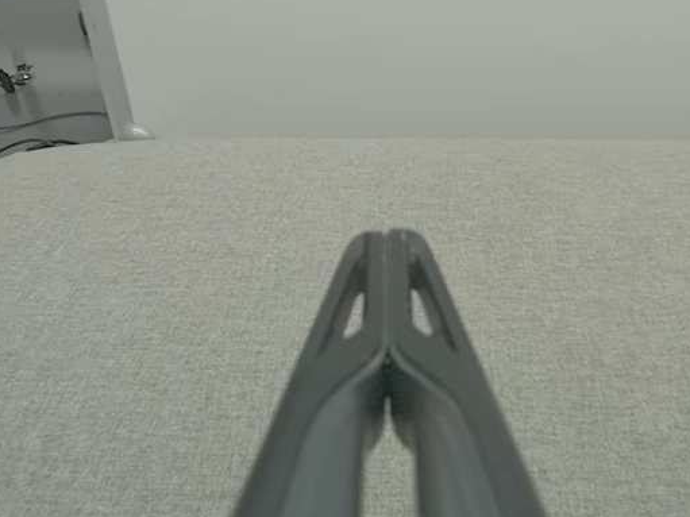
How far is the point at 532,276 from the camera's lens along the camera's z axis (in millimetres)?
320

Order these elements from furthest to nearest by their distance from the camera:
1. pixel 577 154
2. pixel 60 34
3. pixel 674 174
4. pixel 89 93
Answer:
pixel 60 34
pixel 89 93
pixel 577 154
pixel 674 174

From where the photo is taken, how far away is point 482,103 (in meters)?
0.676

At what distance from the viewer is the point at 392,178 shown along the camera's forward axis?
40.8 cm

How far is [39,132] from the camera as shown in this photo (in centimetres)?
133.7

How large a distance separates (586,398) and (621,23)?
47.5 centimetres

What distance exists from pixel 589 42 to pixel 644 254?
368 millimetres

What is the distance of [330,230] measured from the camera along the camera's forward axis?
36.2 cm

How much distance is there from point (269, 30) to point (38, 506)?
53.1cm

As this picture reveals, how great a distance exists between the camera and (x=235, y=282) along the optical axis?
331mm

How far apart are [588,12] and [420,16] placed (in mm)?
159

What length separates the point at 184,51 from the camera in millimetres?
692

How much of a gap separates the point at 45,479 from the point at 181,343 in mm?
76

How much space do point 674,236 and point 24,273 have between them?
1.131ft

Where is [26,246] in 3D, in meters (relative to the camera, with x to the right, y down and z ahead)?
(-0.179, -0.008, 0.374)

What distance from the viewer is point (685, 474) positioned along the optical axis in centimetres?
23.5

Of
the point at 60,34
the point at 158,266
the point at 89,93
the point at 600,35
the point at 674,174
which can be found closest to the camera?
the point at 158,266

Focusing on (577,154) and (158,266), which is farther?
(577,154)

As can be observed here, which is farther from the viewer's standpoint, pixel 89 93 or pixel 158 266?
pixel 89 93

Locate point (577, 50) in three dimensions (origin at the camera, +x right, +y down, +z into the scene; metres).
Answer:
(0.230, -0.206, 0.627)

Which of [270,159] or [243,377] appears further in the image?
[270,159]

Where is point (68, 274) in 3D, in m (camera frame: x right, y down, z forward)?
(-0.144, 0.008, 0.348)

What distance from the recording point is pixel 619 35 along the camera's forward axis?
612 millimetres
